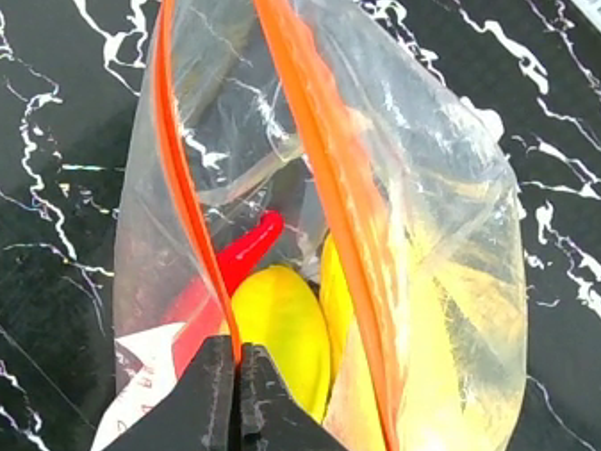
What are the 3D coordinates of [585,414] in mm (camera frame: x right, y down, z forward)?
(149, 99, 368)

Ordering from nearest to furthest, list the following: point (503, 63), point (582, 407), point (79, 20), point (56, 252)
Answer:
point (56, 252) < point (79, 20) < point (582, 407) < point (503, 63)

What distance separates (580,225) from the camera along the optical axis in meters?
0.395

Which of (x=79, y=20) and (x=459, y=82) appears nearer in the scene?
(x=79, y=20)

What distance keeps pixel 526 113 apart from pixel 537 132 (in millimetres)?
12

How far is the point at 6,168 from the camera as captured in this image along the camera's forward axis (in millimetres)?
303

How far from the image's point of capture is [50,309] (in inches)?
11.63

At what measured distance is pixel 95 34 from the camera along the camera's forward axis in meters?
0.331

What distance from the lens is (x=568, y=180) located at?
39.9 cm

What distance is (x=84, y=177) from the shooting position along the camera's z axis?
1.029 ft

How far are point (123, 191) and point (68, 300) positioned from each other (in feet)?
0.183

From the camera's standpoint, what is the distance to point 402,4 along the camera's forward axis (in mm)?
391

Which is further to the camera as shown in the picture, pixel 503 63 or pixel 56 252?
pixel 503 63

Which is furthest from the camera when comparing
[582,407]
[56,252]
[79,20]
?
[582,407]

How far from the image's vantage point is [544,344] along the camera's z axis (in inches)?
14.53

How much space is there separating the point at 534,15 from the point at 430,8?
6.6 centimetres

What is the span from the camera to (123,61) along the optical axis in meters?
0.333

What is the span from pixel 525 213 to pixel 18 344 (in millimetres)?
267

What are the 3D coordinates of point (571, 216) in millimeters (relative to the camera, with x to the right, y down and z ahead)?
(148, -4, 394)

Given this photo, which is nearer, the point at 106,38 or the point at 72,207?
the point at 72,207

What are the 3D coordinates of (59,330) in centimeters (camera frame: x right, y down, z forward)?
(-10.5, 4.6, 29.4)

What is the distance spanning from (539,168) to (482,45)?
0.247 feet

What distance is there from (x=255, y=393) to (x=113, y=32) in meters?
0.267
